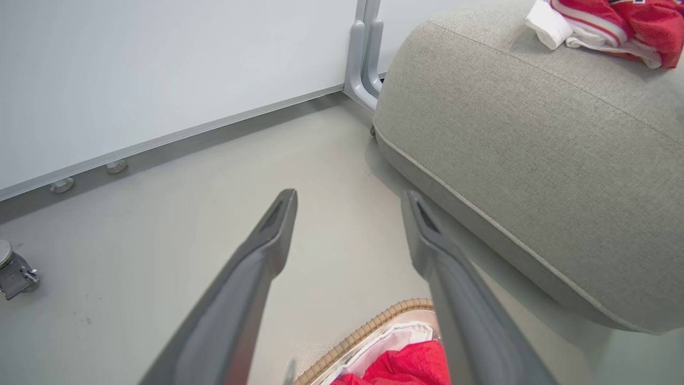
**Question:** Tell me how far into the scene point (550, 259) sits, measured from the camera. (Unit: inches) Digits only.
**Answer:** 14.9

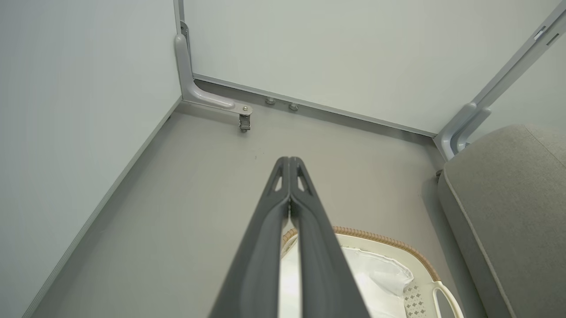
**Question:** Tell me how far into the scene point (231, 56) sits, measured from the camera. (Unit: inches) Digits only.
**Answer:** 28.2

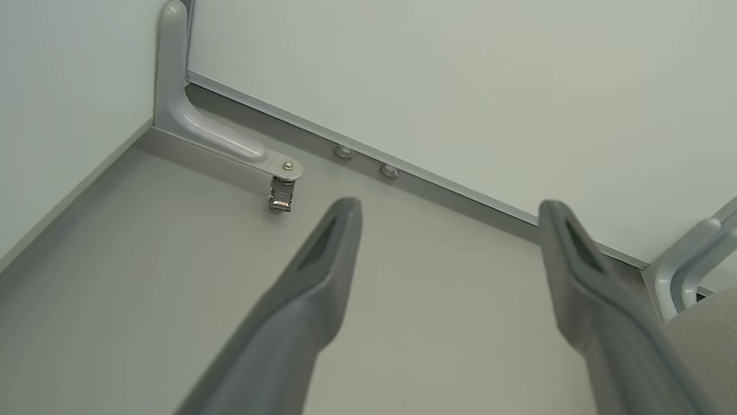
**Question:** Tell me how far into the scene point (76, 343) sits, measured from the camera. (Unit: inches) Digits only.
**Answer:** 21.2

